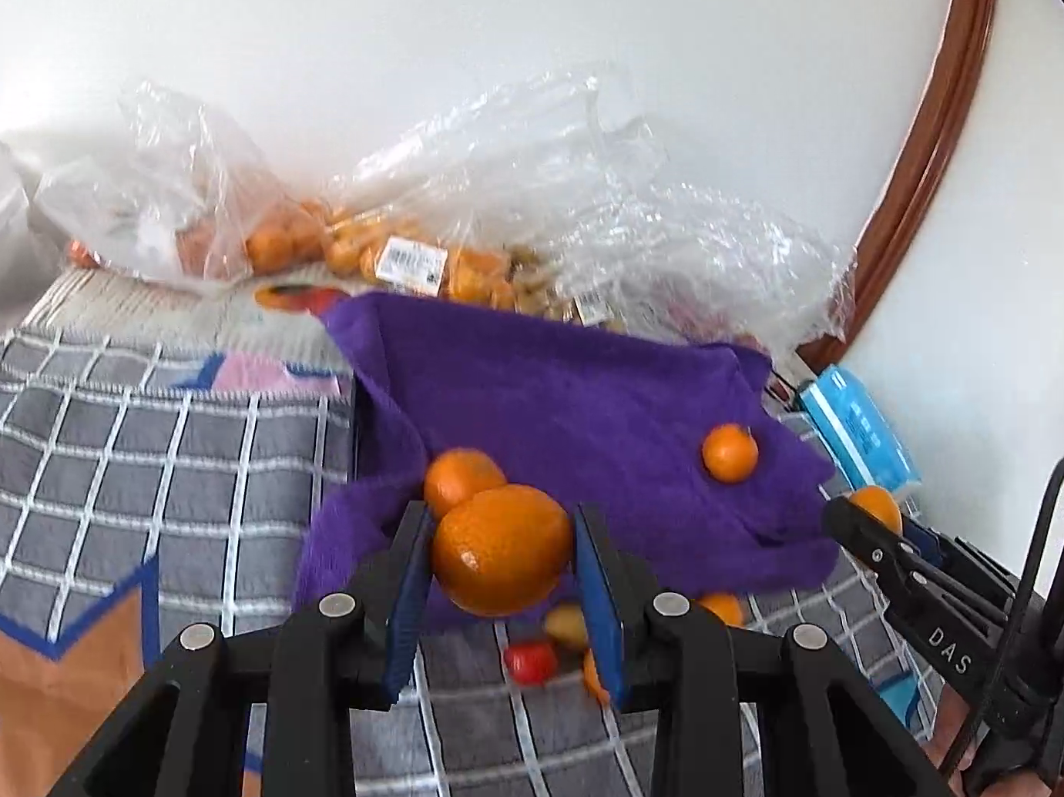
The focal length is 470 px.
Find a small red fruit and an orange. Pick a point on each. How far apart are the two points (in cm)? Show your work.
Small red fruit: at (529, 661), depth ≈ 17.4 cm
Orange: at (503, 546), depth ≈ 10.2 cm
Difference across the image ≈ 7.7 cm
Depth difference = 17.4 − 10.2 = 7.2 cm
Distance = √(difference across the image² + depth difference²) = √(7.7² + 7.2²) = 10.5 cm
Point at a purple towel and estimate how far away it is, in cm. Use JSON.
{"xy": [597, 417], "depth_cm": 33.2}
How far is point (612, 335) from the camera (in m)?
0.365
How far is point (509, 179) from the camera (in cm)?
37.9
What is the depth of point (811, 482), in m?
0.300
